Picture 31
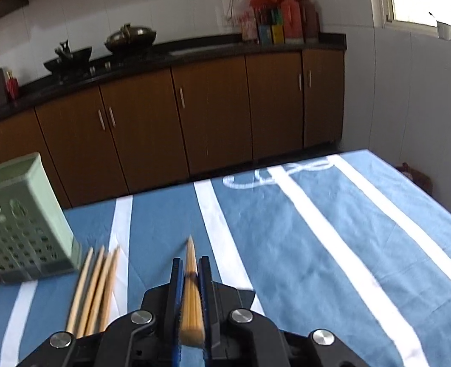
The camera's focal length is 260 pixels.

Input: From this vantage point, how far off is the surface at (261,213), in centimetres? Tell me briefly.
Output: Maybe 34.9 centimeters.
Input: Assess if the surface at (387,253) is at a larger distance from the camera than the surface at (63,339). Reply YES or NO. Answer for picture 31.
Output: YES.
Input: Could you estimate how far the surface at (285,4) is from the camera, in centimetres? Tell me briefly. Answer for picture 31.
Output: Maybe 139.1 centimeters.
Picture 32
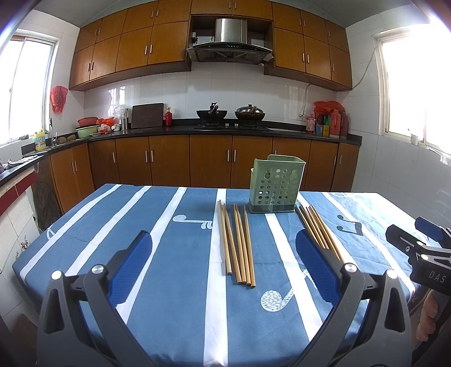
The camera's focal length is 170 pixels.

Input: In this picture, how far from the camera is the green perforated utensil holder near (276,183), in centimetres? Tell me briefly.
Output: I'd estimate 40.7 centimeters.
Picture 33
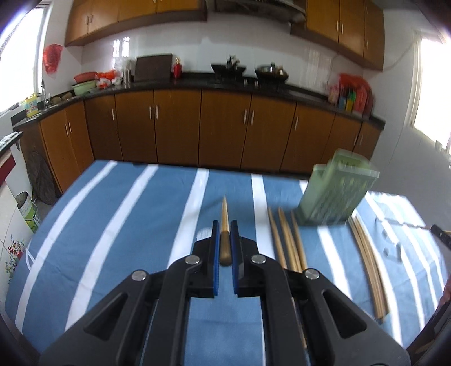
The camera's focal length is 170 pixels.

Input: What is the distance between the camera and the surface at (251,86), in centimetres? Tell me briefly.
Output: The camera is 120.8 centimeters from the surface at (251,86).
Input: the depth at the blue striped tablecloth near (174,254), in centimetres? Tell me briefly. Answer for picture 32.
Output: Somewhere near 28.5 centimeters.
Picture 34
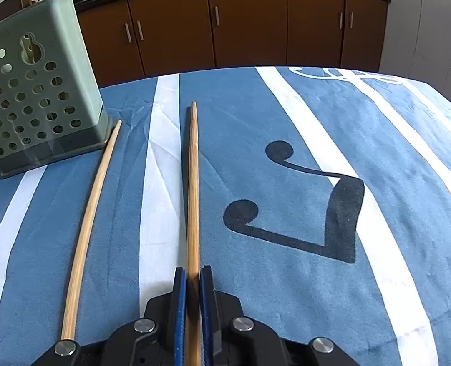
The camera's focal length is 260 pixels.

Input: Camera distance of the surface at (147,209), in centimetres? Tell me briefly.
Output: It's 15.6 centimeters away.
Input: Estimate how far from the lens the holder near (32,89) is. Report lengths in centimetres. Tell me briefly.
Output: Looks like 14.8 centimeters.
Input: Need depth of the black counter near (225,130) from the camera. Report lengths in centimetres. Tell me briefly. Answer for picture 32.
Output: Looks like 143.3 centimeters.
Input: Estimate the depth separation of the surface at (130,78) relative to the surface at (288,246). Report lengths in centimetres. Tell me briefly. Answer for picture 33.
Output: Roughly 113.3 centimeters farther from the camera.
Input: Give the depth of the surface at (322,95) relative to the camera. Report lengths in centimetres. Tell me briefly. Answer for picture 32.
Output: That's 183.1 centimeters.
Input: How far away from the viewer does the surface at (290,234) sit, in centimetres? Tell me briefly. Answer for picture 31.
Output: The surface at (290,234) sits about 31.0 centimeters away.
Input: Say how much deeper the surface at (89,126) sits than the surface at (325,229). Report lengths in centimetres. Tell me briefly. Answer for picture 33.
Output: The surface at (89,126) is 90.0 centimeters farther back.
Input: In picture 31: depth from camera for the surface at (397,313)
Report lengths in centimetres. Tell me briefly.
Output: About 19.3 centimeters.
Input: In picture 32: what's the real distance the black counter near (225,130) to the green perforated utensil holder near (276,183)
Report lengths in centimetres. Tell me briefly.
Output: Somewhere around 113.0 centimeters.
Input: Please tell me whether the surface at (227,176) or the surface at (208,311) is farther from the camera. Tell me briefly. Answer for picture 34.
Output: Looks like the surface at (227,176).
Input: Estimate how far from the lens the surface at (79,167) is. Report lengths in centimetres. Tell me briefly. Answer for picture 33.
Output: Roughly 117.8 centimeters from the viewpoint.
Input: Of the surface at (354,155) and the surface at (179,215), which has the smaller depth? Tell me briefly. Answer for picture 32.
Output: The surface at (179,215) is the nearer one.
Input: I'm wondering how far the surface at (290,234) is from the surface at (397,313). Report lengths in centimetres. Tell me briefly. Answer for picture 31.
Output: Roughly 16.2 centimeters in a straight line.
